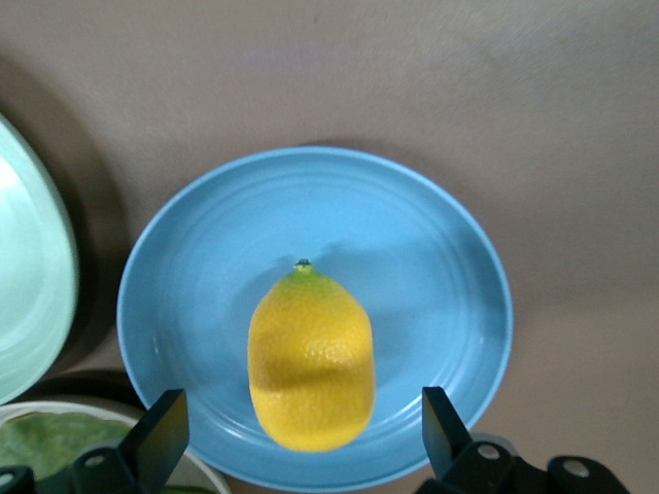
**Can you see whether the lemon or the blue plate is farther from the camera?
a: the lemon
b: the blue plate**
b: the blue plate

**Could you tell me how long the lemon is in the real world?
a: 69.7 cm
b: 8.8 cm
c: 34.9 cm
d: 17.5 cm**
b: 8.8 cm

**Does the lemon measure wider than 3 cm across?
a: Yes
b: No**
a: Yes

